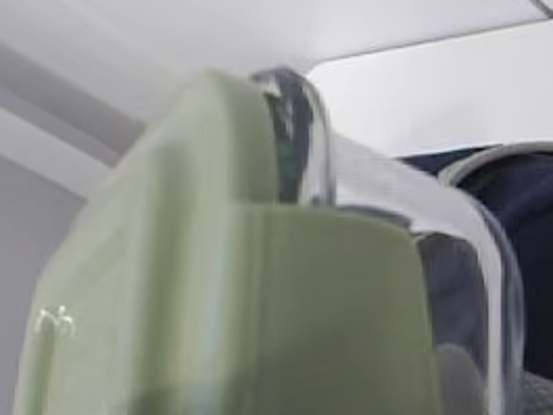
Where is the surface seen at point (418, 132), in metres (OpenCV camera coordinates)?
(0.088, -0.046, 0.639)

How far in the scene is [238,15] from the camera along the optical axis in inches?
28.62

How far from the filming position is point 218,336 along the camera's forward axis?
107mm

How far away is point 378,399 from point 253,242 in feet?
0.072

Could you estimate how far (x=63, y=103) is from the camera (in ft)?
3.565

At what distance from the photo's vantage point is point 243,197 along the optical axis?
117mm

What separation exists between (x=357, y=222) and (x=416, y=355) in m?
0.017

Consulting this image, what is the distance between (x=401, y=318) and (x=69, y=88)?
3.158ft

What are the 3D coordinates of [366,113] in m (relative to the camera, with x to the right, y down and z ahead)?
(0.061, -0.063, 0.697)

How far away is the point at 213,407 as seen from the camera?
0.104 m

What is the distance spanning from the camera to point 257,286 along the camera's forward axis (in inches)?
4.30

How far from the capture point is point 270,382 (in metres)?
0.105

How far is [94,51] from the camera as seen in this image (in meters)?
0.907

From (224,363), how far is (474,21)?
54.3 centimetres

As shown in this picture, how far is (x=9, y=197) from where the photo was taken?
1.144 metres

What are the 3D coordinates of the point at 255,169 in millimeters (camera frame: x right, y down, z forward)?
(-2, -4, 119)

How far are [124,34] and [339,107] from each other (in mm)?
213
